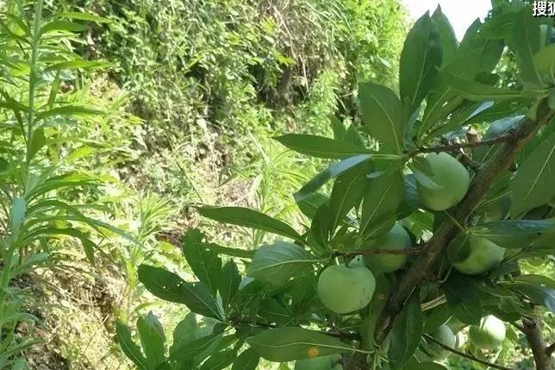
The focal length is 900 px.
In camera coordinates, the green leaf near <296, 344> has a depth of 66cm.
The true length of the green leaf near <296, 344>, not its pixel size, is 8cm.
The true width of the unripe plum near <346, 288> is 4cm.
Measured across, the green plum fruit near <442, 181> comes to 4cm.
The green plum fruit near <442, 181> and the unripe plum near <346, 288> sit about 10cm from each other.
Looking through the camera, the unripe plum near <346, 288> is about 64cm away.
